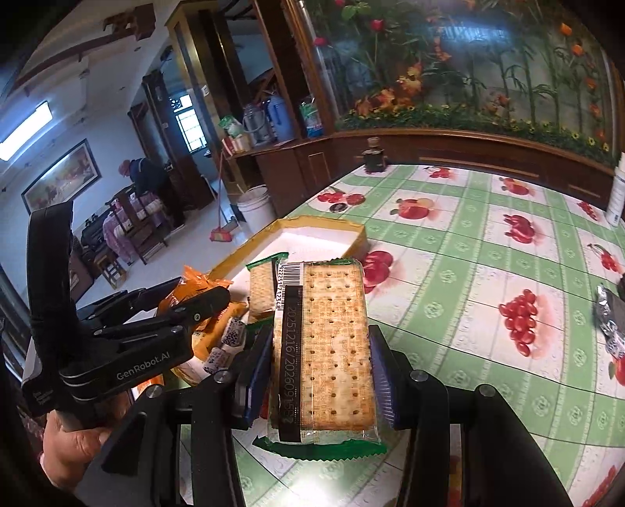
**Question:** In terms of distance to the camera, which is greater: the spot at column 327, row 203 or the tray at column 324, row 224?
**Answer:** the spot at column 327, row 203

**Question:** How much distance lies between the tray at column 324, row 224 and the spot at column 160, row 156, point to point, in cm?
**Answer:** 466.2cm

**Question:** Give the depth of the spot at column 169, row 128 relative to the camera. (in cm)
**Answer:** 259.4cm

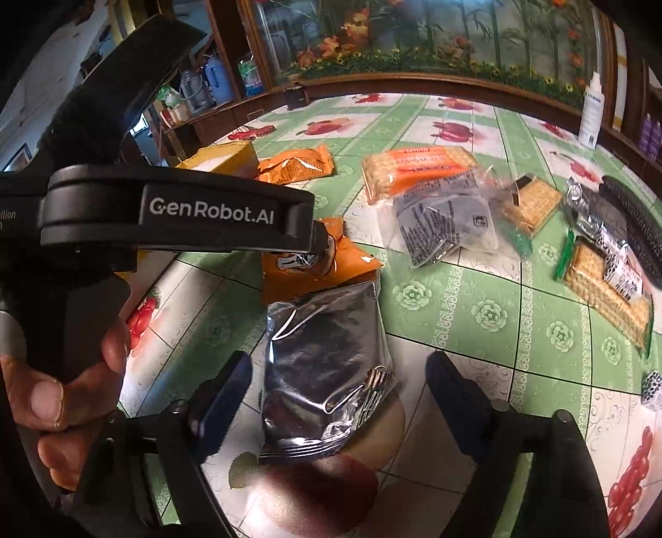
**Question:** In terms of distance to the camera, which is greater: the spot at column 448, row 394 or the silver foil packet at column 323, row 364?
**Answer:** the silver foil packet at column 323, row 364

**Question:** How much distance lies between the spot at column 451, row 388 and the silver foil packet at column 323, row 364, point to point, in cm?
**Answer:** 5.4cm

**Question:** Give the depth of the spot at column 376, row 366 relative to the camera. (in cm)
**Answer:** 10.2cm

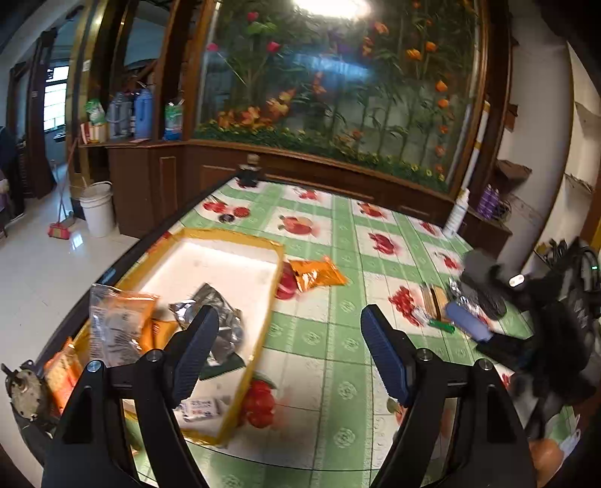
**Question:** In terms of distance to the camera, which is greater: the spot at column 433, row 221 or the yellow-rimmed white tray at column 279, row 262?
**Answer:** the spot at column 433, row 221

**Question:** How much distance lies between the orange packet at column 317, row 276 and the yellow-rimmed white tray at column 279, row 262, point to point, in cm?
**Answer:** 6.7cm

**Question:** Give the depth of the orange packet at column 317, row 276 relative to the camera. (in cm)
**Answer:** 35.4cm

